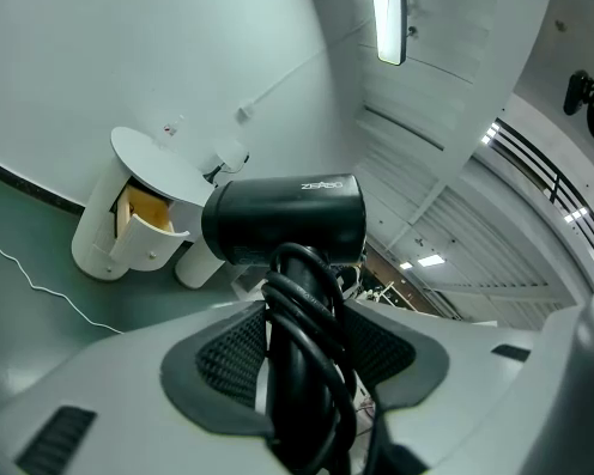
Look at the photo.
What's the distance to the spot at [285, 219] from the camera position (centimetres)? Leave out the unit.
12.5
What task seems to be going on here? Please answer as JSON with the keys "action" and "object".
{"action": "holding", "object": "hair dryer"}
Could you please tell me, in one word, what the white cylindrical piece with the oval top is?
Nightstand
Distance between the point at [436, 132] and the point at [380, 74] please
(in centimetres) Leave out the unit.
80.7
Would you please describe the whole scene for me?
A gripper is holding a black hair dryer with its cord wrapped around the handle. Behind it, a white rounded cabinet with an open drawer stands on a green-grey floor beside a plain pale wall. To the right, the room opens up to a high white ceiling with bright lights.
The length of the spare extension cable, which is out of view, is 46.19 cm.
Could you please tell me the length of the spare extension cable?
The spare extension cable is 46.19 cm long.
